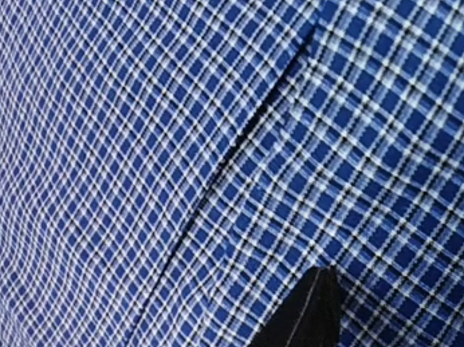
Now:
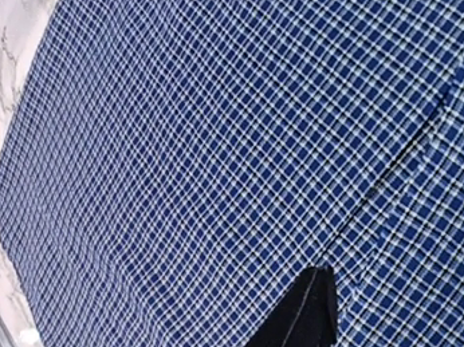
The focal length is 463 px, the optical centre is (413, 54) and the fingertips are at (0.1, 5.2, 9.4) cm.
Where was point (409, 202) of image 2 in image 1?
[262, 197]
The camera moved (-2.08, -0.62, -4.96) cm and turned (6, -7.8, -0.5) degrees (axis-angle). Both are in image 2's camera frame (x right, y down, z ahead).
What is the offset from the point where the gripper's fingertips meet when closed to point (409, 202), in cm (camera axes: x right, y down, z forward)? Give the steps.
Match in image 1: (262, 197)
Lens distortion: too large to triangulate
Estimated depth ~ 14.9 cm
Right of the camera ~ -0.1 cm
Down from the camera ~ 5.0 cm
Offset = (right, down, depth) - fingertips = (-0.1, 5.0, 14.9) - (0.1, 5.2, 9.4) = (-0.2, -0.2, 5.5) cm
Between the fingers? no
